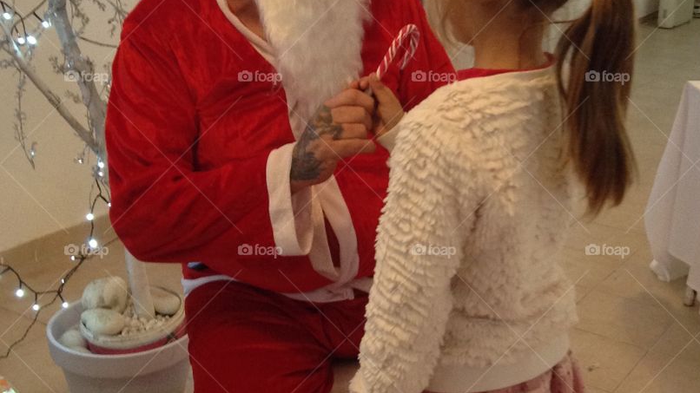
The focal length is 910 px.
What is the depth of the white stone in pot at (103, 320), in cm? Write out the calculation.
Edge pixels: (80, 322), (125, 321)
Real size: about 10.2 cm
Size in the image = sqrt((125 - 80)^2 + (322 - 321)^2) = 45 px
Distance from the camera = focal length * real size / size in the image = 910 * 10.2 / 45 = 206.3 cm
